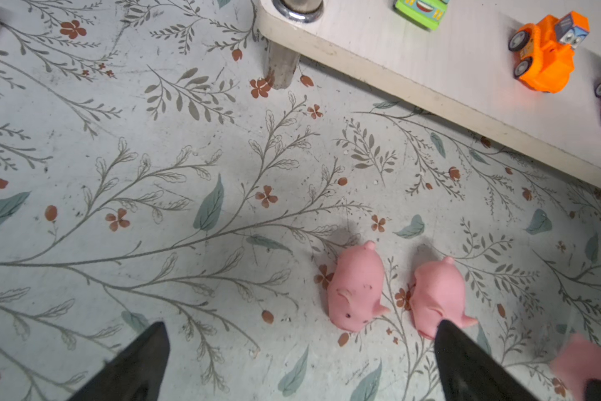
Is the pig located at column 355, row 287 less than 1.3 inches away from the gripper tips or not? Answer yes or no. no
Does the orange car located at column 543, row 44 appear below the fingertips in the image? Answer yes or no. no
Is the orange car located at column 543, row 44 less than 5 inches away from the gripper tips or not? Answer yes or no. no
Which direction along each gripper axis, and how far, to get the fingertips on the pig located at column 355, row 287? 1.3 inches right, 1.5 inches down, 2.2 inches forward
